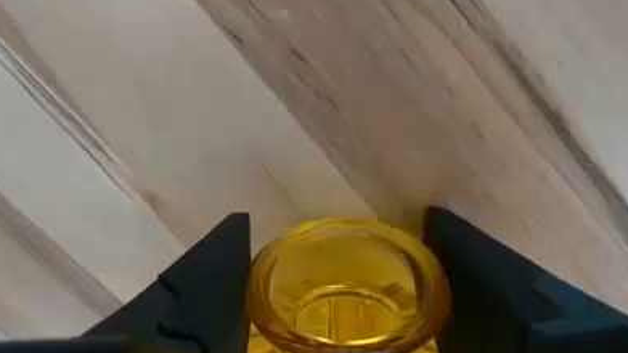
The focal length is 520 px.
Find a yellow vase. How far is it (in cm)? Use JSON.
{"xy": [347, 294], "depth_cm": 8.9}
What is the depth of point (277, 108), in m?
0.103
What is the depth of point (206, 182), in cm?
11.8
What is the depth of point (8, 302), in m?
0.170
